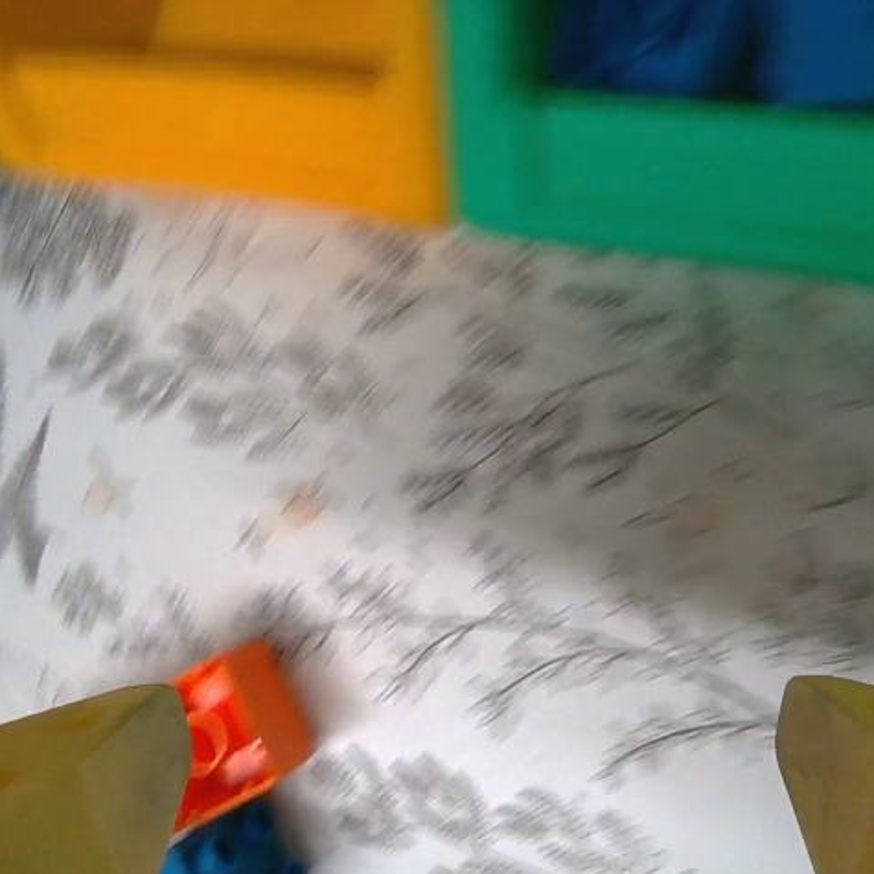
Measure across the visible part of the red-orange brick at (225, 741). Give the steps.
Real size ≈ 3.2 cm
Edges: (190, 671), (253, 797)
Size in pixels = √((253 - 190)² + (797 - 671)²) = 141 px
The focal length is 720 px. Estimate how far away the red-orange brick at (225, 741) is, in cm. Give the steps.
Depth = focal length × real size / size in pixels = 720 × 3.2 / 141 = 16.3 cm
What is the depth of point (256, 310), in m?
0.19
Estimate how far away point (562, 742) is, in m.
0.17
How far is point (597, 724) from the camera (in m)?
0.16
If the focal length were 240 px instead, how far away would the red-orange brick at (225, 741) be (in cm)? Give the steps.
Depth = focal length × real size / size in pixels = 240 × 3.2 / 141 = 5.4 cm
